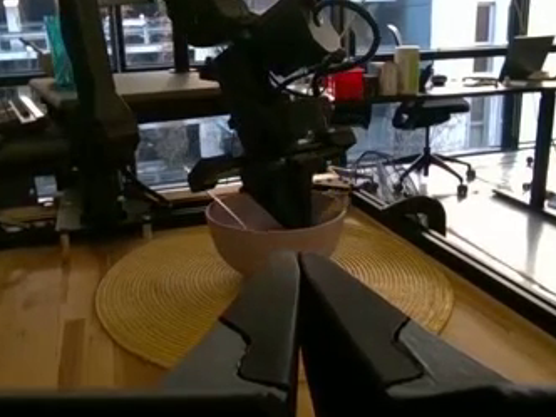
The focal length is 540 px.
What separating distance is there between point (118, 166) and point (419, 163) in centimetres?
306.0

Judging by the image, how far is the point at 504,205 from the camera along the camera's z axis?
10.803ft

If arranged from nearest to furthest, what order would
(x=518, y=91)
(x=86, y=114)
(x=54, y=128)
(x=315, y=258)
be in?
(x=315, y=258) → (x=86, y=114) → (x=54, y=128) → (x=518, y=91)

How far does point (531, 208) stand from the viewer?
321.1 cm

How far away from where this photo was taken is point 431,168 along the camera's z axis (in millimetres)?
3732

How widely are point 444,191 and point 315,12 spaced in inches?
125.76

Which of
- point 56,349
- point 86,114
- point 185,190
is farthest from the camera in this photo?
point 185,190

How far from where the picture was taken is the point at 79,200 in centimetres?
74.9

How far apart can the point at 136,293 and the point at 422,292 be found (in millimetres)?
289

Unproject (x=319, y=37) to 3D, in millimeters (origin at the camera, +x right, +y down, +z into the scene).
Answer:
(38, -163, 514)

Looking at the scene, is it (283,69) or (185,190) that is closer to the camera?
(283,69)

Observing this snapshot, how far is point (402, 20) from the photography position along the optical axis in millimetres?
3694

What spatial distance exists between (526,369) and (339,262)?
23.8 cm

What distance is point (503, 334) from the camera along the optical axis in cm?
47.9

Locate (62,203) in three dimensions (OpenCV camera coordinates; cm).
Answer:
(-30.2, -0.7, 74.8)

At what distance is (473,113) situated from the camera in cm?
386.4

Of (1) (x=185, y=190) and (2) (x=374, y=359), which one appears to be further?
(1) (x=185, y=190)

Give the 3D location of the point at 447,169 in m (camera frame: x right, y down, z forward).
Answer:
(1.093, -0.253, 3.583)

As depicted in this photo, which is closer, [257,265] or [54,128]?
[257,265]

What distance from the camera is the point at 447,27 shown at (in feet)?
12.513

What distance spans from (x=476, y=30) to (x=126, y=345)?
13.109 feet

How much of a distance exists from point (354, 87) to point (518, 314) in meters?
2.000

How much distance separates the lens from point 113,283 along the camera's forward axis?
58.2 cm
